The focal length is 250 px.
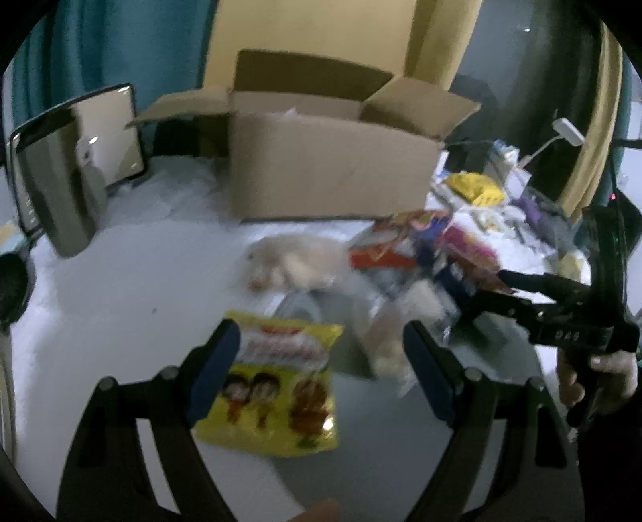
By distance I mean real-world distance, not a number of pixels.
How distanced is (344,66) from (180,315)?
406mm

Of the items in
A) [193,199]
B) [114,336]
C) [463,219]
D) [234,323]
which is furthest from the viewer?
[463,219]

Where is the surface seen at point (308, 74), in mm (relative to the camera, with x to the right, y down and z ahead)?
(-17, -302, 318)

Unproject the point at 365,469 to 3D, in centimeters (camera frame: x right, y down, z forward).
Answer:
(3.2, 14.1, 11.9)

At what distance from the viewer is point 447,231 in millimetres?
249

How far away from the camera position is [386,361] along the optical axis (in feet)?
0.465

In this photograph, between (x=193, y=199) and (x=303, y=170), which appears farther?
(x=193, y=199)

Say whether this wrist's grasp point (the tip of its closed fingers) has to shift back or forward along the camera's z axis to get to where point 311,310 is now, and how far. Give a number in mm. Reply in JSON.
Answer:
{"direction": "forward", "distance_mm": 78}

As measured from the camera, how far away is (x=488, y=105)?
62.3 centimetres

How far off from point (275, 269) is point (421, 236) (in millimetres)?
134

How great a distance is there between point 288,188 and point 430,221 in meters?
0.149

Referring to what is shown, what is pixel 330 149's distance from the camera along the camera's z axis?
0.753 feet

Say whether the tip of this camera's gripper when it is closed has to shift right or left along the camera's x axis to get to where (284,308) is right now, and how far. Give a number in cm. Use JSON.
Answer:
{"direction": "left", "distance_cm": 2.9}

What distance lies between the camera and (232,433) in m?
0.112

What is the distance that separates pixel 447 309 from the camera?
19.1 cm

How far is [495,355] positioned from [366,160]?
10.06 inches

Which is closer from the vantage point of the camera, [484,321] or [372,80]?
[484,321]

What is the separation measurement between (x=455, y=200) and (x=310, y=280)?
0.359 m

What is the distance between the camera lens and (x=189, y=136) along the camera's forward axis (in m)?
0.372

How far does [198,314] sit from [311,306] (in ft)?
0.320

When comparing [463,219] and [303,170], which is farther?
[463,219]

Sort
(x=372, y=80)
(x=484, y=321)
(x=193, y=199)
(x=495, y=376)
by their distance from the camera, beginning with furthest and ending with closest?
1. (x=372, y=80)
2. (x=193, y=199)
3. (x=484, y=321)
4. (x=495, y=376)

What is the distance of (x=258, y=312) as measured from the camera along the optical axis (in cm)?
19.7

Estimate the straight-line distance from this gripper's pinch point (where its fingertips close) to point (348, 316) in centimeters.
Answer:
8.5

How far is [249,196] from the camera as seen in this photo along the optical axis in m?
0.229

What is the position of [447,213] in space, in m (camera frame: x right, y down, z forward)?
(0.150, -0.055, 0.256)

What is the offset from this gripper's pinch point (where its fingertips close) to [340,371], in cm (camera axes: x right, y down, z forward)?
(1.6, 4.9, 4.1)
